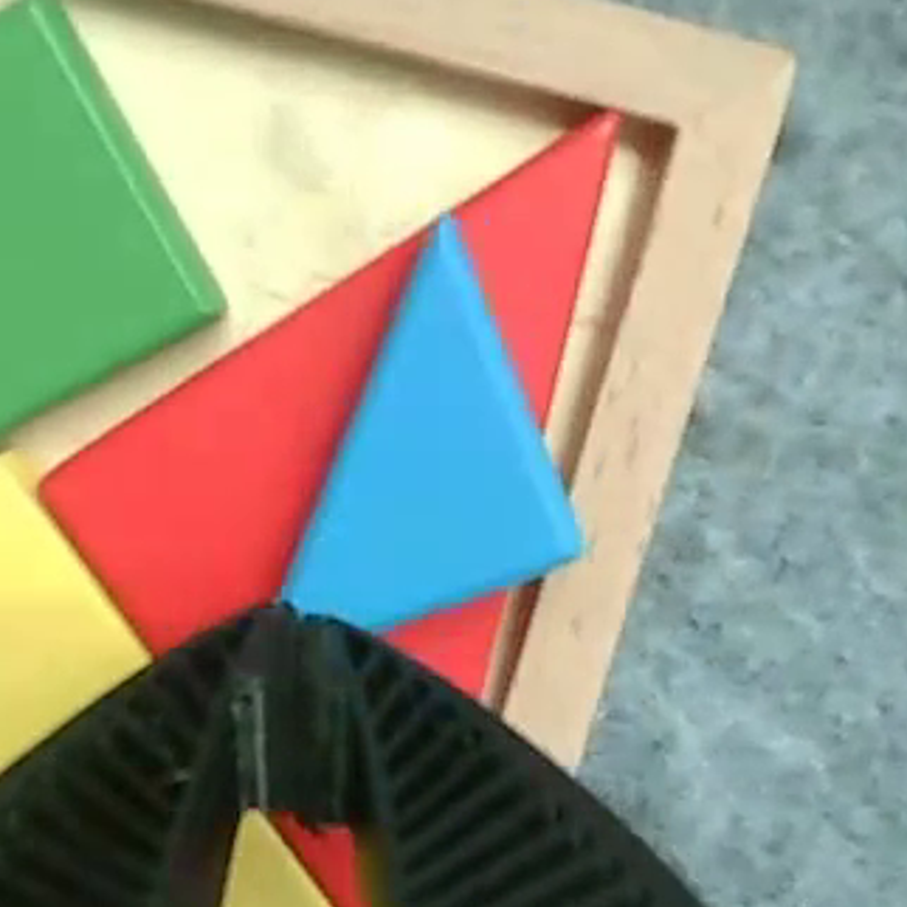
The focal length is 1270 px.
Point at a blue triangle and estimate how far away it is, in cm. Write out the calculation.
Location: (440, 511)
Edge pixels: (358, 407), (564, 493)
Size in the image = √((564 - 358)² + (493 - 407)²) = 223 px
True size ≈ 2.1 cm
Distance = focal length · true size / size in the image = 1270 · 2.1 / 223 = 12.0 cm
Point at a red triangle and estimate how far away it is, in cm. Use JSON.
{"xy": [184, 505], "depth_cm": 12.7}
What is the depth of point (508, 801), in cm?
9.8
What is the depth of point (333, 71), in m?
0.125
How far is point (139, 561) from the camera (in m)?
0.128
